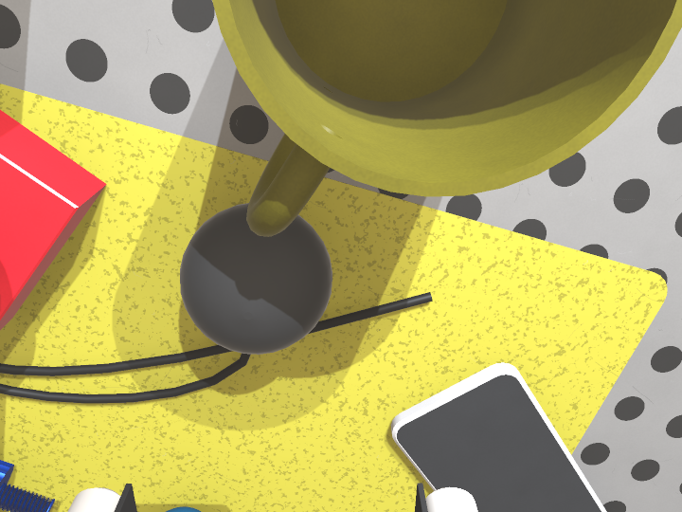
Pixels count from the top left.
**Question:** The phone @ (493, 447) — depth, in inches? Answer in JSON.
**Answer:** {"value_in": 10.9}

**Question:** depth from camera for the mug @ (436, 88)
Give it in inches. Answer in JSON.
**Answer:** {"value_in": 8.3}

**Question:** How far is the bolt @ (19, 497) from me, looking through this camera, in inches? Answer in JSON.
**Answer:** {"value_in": 10.7}

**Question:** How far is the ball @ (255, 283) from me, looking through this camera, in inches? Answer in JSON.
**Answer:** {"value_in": 7.3}

